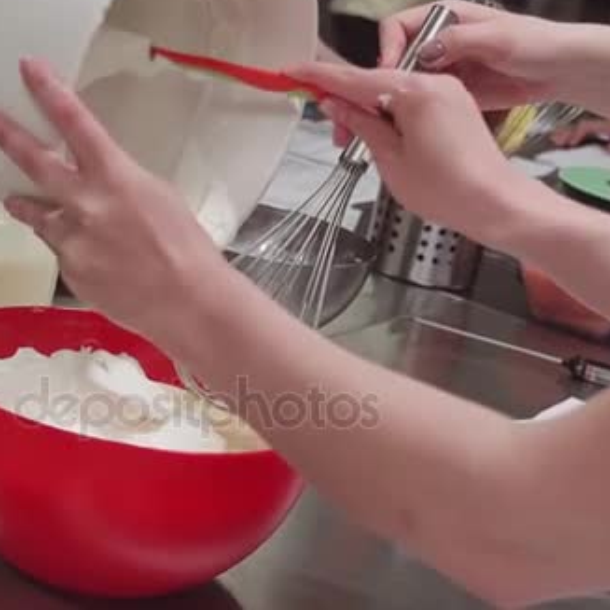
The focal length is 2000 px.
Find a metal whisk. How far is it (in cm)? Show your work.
Pixel: (319, 219)
Edges: (275, 297), (443, 6)
Size in pixels = sqrt((443 - 275)^2 + (297 - 6)^2) = 336 px
True size ≈ 25.0 cm
Distance = focal length * true size / size in pixels = 2000 * 25.0 / 336 = 148.8 cm
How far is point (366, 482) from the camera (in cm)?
105.8
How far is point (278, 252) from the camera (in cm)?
149.5
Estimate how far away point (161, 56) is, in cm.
120.9
